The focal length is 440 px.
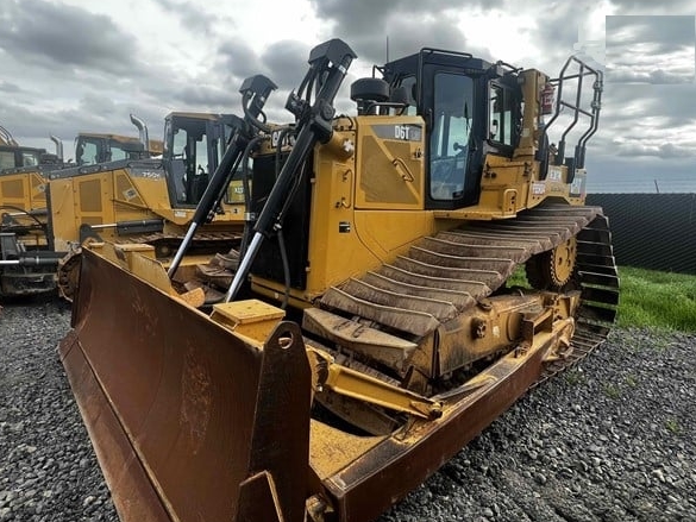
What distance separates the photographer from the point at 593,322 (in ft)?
16.9

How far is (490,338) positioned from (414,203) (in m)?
1.23

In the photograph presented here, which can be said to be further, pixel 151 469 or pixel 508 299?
pixel 508 299

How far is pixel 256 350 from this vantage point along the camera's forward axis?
1612 mm

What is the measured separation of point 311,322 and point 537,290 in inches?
111

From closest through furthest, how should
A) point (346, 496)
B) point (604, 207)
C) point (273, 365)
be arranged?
point (273, 365), point (346, 496), point (604, 207)

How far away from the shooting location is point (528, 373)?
10.8ft

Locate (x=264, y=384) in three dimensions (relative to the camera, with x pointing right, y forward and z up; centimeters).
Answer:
(-30, 159, -45)

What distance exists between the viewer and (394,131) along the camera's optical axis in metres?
3.44

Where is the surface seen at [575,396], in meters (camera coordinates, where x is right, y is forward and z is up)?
(1.96, 3.83, -1.17)

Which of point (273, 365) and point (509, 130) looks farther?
point (509, 130)

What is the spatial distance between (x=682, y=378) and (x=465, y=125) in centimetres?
324

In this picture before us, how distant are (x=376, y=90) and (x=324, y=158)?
0.68 meters

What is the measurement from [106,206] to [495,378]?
675 centimetres

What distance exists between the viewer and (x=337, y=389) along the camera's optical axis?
7.05ft

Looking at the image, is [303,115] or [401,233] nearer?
[303,115]

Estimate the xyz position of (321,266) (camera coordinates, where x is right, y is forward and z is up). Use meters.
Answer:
(-0.20, 3.34, -0.04)

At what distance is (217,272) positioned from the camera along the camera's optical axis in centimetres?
447

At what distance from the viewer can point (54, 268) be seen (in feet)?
21.5

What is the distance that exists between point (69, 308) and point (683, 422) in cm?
754

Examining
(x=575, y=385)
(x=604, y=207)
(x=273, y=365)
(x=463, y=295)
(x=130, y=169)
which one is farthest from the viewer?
(x=604, y=207)

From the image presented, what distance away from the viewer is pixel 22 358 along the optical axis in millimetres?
4399

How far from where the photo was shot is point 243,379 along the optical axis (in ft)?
5.72
